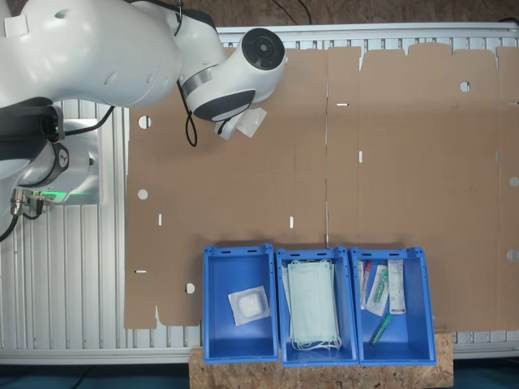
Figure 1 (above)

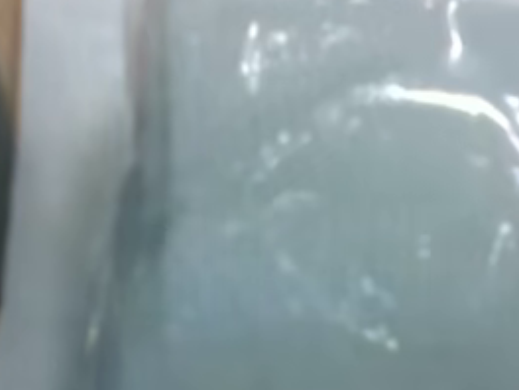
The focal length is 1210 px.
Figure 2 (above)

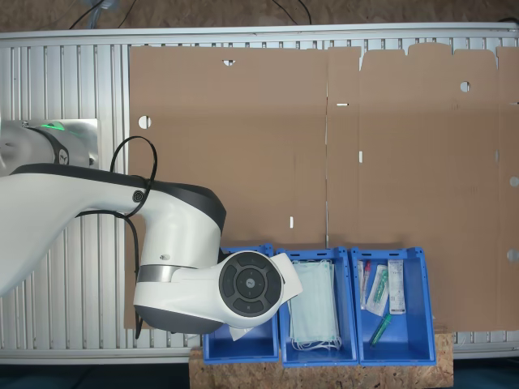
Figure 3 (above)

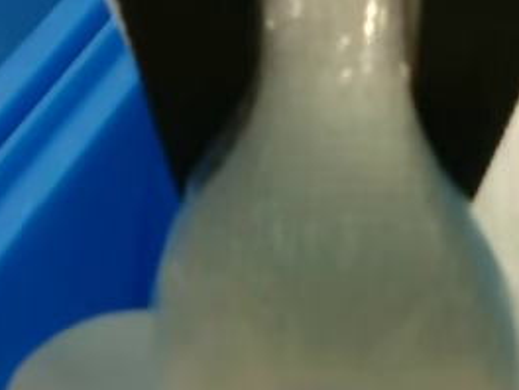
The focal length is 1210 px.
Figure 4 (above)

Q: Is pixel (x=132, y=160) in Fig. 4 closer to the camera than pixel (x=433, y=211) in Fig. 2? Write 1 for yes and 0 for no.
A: 0
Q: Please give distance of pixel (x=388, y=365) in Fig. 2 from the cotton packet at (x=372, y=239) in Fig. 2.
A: 10 mm
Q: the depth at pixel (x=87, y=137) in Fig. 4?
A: 232 mm
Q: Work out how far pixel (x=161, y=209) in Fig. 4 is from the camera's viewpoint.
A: 297 mm
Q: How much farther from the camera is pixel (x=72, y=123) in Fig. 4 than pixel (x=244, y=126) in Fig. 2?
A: 132 mm
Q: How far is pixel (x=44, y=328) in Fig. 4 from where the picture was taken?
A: 248 mm
